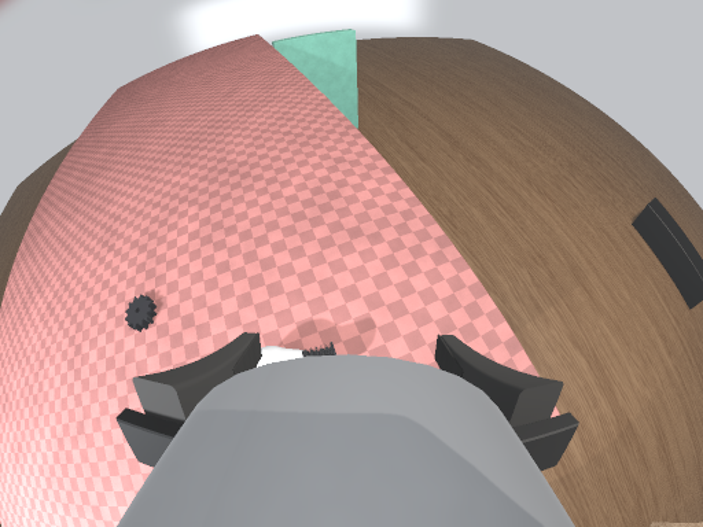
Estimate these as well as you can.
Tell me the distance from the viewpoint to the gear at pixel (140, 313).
Looks like 10.3 inches.

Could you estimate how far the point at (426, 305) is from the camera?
10.8 inches, roughly.

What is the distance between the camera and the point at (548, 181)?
Roughly 60.8 inches.

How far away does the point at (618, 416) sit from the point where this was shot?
Maybe 29.0 inches.

